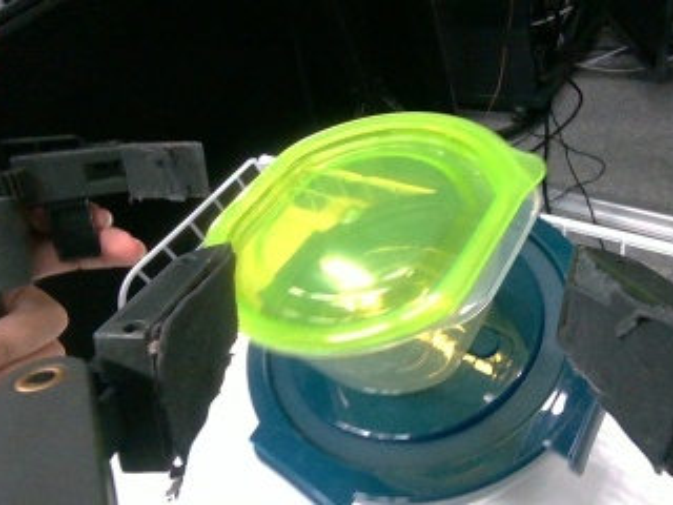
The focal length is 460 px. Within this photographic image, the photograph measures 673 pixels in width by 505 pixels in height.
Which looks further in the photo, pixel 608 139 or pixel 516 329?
pixel 608 139

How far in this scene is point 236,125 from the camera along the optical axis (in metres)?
1.322

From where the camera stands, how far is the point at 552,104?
1.667 meters

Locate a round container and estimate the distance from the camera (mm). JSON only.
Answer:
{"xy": [413, 432], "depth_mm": 154}

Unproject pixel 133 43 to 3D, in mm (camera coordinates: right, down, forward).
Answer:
(-472, -488, 1076)

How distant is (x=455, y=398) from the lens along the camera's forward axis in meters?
0.157

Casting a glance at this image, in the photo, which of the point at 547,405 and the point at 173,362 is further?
the point at 547,405

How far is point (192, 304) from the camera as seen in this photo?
0.077 m

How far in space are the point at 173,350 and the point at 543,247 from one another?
0.160 m

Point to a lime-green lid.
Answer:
[381, 219]

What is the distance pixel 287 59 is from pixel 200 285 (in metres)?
1.468

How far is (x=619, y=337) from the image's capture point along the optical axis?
69 mm

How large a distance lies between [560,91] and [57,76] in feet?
5.348

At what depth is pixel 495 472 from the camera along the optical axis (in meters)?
0.139

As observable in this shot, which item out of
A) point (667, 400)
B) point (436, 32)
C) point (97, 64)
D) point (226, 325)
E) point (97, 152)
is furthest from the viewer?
point (436, 32)

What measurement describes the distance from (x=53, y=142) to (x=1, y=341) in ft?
0.297

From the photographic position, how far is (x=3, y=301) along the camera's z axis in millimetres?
205

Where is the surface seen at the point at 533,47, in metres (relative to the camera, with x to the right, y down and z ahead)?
(0.645, -0.672, 1.467)

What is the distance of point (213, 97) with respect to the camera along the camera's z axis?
125.5 cm
